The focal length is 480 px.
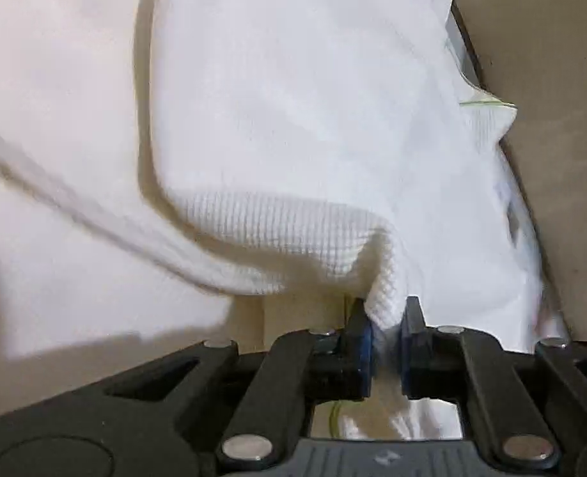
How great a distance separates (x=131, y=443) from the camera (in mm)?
69

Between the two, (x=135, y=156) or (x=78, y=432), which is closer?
(x=78, y=432)

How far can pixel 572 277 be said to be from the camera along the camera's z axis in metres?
0.638

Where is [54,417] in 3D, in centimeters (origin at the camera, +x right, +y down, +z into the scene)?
(-4.4, 3.1, 7.3)

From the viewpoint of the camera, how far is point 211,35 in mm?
162

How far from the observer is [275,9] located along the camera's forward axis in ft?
0.614

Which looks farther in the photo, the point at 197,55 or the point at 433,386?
the point at 197,55

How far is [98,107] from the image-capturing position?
0.137 m

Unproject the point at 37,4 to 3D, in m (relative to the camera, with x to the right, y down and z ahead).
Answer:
(-0.084, -0.069, 0.120)

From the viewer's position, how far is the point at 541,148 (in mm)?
499

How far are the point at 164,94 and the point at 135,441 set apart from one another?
11.3 cm

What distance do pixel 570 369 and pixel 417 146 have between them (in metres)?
0.216

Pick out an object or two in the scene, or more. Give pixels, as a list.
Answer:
- white garment [225, 72]

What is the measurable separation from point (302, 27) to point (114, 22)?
9.0 centimetres

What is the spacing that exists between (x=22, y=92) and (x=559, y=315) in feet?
2.639

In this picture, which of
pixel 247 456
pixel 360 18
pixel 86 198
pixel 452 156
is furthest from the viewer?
pixel 452 156

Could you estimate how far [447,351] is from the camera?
10.3 centimetres

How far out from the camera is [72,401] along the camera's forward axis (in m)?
0.078
